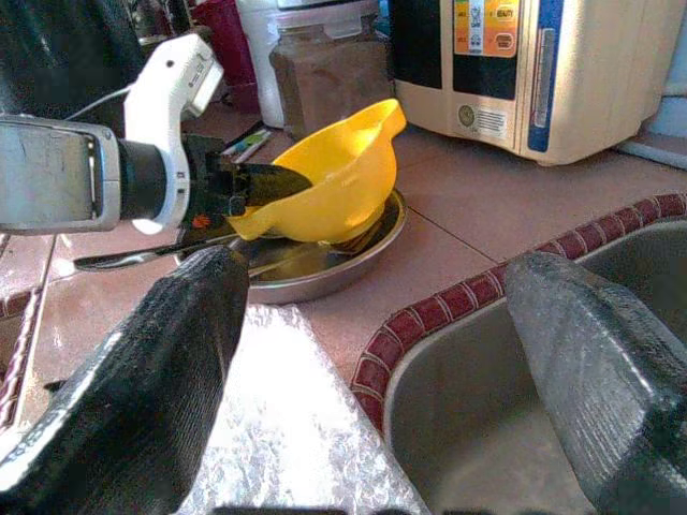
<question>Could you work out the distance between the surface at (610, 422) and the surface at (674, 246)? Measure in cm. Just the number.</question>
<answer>31.9</answer>
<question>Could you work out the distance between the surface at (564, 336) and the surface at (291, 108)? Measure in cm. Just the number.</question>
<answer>44.9</answer>
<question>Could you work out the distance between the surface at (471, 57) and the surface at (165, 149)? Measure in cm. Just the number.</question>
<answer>26.4</answer>
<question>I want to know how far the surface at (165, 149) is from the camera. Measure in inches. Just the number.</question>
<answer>9.1</answer>
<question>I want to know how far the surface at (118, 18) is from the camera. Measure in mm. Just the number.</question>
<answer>398</answer>
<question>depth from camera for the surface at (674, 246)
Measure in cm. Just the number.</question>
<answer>30.8</answer>
